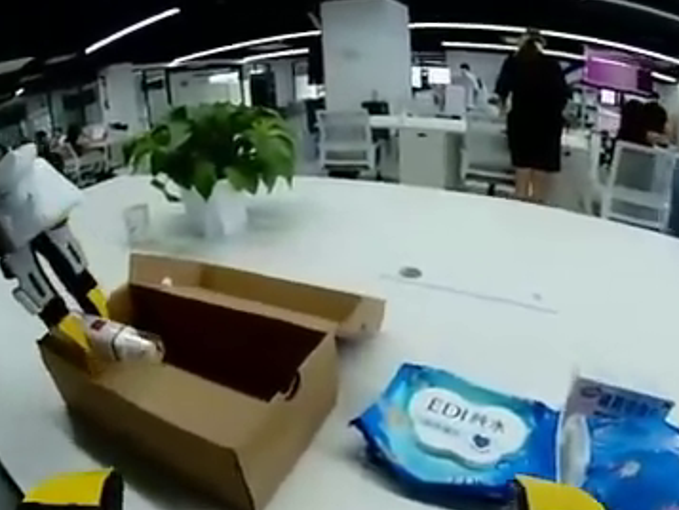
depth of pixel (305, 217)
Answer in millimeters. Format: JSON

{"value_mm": 963}

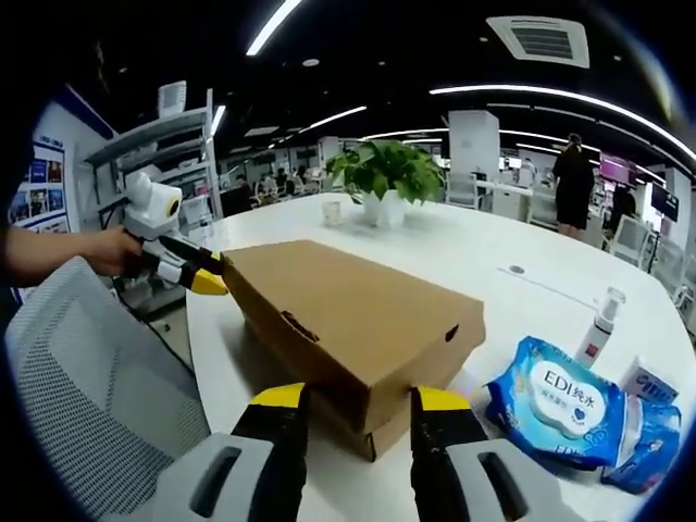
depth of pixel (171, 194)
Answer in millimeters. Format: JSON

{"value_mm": 210}

